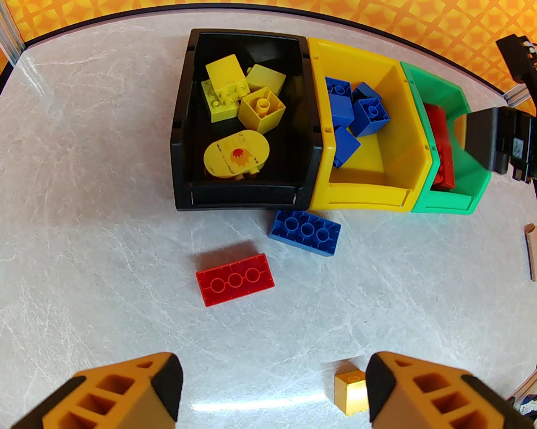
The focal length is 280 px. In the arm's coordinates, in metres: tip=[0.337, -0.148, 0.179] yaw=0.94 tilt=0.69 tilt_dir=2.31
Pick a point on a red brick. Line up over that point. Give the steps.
Red brick: pixel (235, 279)
Going straight down, the gripper lands at: (223, 308)
Offset right in the image: about 0.009 m
Offset up in the image: about 0.028 m
Image right, in the arm's axes = (cos(yaw), sin(yaw)) = (cos(0.94), sin(0.94)) = (0.590, 0.808)
Image up, in the arm's axes = (-sin(yaw), cos(yaw)) = (-0.808, 0.590)
Move = offset right * image right + offset up * image up = 0.009 * (0.590, 0.808) + 0.028 * (-0.808, 0.590) = (-0.017, 0.024) m
New position = tip + move = (0.337, -0.148) + (-0.017, 0.024) = (0.320, -0.124) m
Distance to move = sqrt((-0.017)^2 + 0.024^2) = 0.029 m
Lined up already (within 0.02 m)? 0.029 >= 0.02, so no
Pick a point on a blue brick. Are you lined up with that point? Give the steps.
Blue brick: pixel (304, 232)
Going straight down, the gripper lands at: (223, 308)
Offset right in the image: about 0.075 m
Offset up in the image: about 0.072 m
Image right, in the arm's axes = (cos(yaw), sin(yaw)) = (cos(0.94), sin(0.94)) = (0.590, 0.808)
Image up, in the arm's axes = (-sin(yaw), cos(yaw)) = (-0.808, 0.590)
Move = offset right * image right + offset up * image up = 0.075 * (0.590, 0.808) + 0.072 * (-0.808, 0.590) = (-0.014, 0.103) m
New position = tip + move = (0.337, -0.148) + (-0.014, 0.103) = (0.323, -0.045) m
Distance to move = sqrt((-0.014)^2 + 0.103^2) = 0.104 m
Lined up (within 0.02 m)? 0.104 >= 0.02, so no
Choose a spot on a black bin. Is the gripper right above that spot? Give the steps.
Black bin: pixel (180, 138)
Going straight down, the gripper lands at: (223, 308)
Offset right in the image: about -0.041 m
Offset up in the image: about 0.130 m
Image right, in the arm's axes = (cos(yaw), sin(yaw)) = (cos(0.94), sin(0.94)) = (0.590, 0.808)
Image up, in the arm's axes = (-sin(yaw), cos(yaw)) = (-0.808, 0.590)
Move = offset right * image right + offset up * image up = -0.041 * (0.590, 0.808) + 0.130 * (-0.808, 0.590) = (-0.129, 0.044) m
New position = tip + move = (0.337, -0.148) + (-0.129, 0.044) = (0.208, -0.104) m
Distance to move = sqrt((-0.129)^2 + 0.044^2) = 0.136 m
Lined up (within 0.02 m)? 0.136 >= 0.02, so no
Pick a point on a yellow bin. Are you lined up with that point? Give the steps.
Yellow bin: pixel (398, 138)
Going straight down, the gripper lands at: (223, 308)
Offset right in the image: about 0.184 m
Offset up in the image: about 0.177 m
Image right, in the arm's axes = (cos(yaw), sin(yaw)) = (cos(0.94), sin(0.94)) = (0.590, 0.808)
Image up, in the arm's axes = (-sin(yaw), cos(yaw)) = (-0.808, 0.590)
Move = offset right * image right + offset up * image up = 0.184 * (0.590, 0.808) + 0.177 * (-0.808, 0.590) = (-0.034, 0.253) m
New position = tip + move = (0.337, -0.148) + (-0.034, 0.253) = (0.303, 0.105) m
Distance to move = sqrt((-0.034)^2 + 0.253^2) = 0.255 m
Lined up (within 0.02 m)? 0.255 >= 0.02, so no
